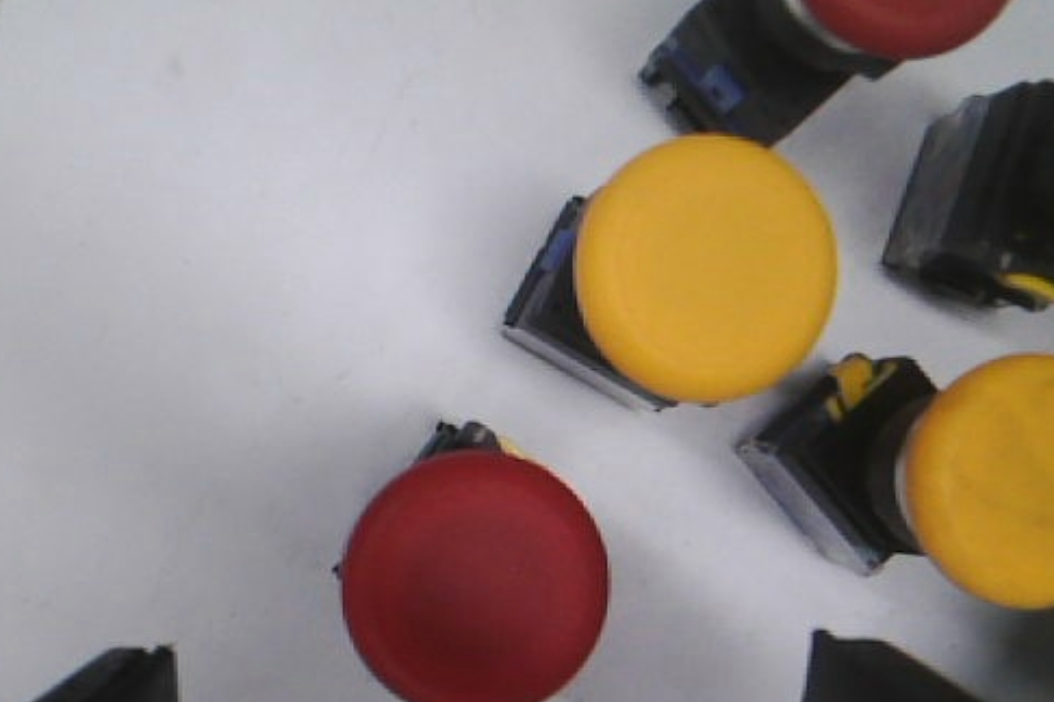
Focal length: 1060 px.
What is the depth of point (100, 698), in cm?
9.7
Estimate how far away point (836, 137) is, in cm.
22.8
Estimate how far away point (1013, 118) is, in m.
0.196
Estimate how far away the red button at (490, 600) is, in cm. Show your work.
Physical size ≈ 3.8 cm
Endpoints: (381, 491), (570, 680)
Apparent size = √((570 − 381)² + (680 − 491)²) = 267 px
Depth = focal length × physical size ÷ apparent size = 1060 × 3.8 ÷ 267 = 15.1 cm
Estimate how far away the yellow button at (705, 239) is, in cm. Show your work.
Physical size ≈ 3.8 cm
Endpoints: (705, 135), (705, 401)
Apparent size = 401 − 135 = 266 px
Depth = focal length × physical size ÷ apparent size = 1060 × 3.8 ÷ 266 = 15.1 cm
